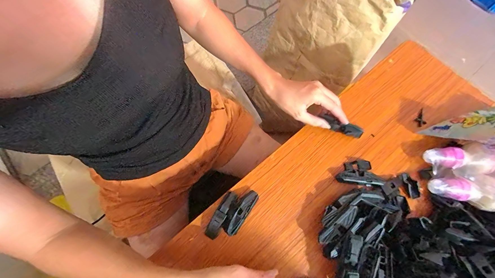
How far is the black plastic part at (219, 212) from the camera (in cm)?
34.1
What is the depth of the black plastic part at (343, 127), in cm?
38.1
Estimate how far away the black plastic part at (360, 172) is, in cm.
36.1
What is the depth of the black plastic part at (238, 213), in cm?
33.8
